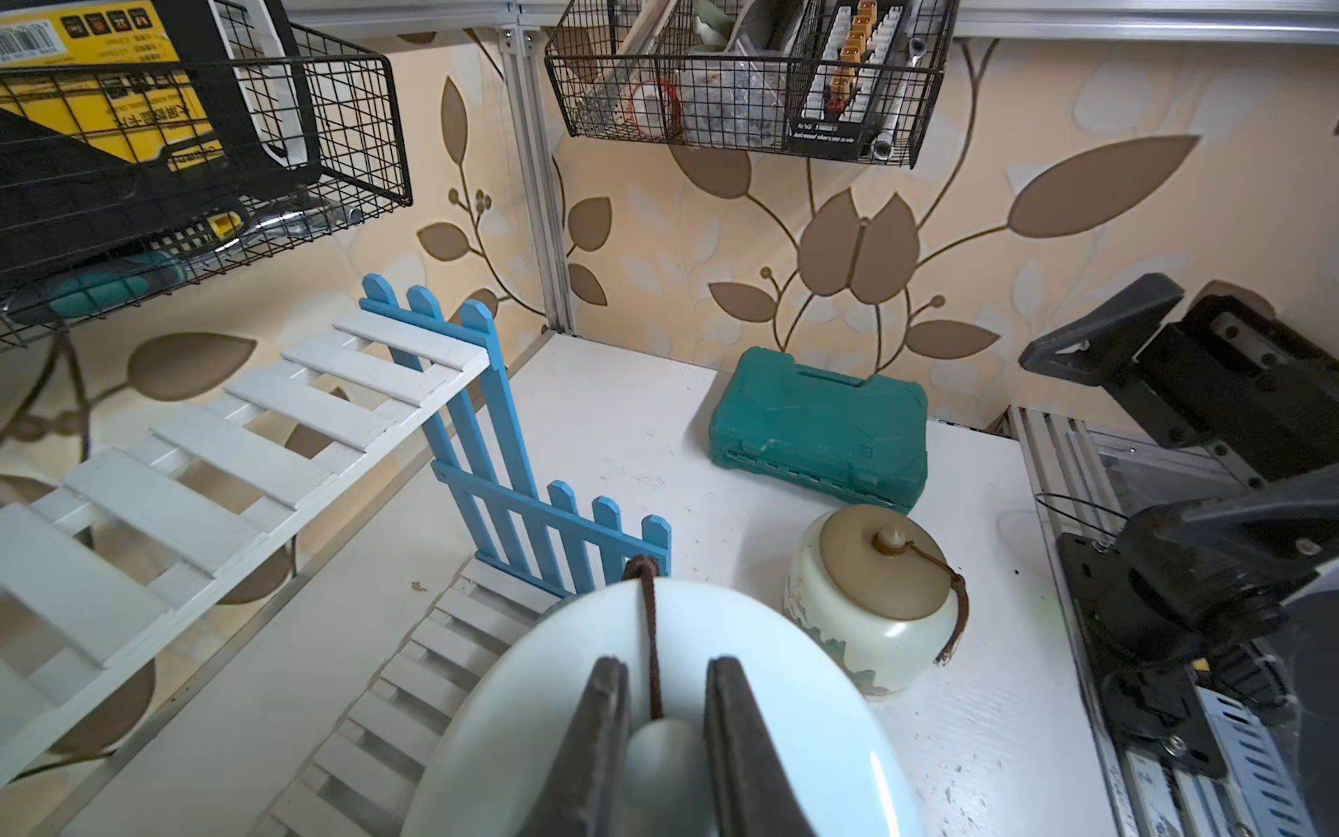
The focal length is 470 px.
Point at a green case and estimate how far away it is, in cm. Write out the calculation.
Position in the image: (830, 431)
Edges: (717, 405), (925, 452)
Size in pixels = sqrt((925 - 717)^2 + (452 - 405)^2) = 213 px
Physical size: about 23.8 cm
Depth = focal length * physical size / size in pixels = 470 * 23.8 / 213 = 52.5 cm
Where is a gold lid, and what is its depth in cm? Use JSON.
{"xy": [881, 573], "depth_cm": 35.1}
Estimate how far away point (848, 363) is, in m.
0.722
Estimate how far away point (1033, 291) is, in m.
0.576
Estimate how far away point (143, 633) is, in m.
0.152
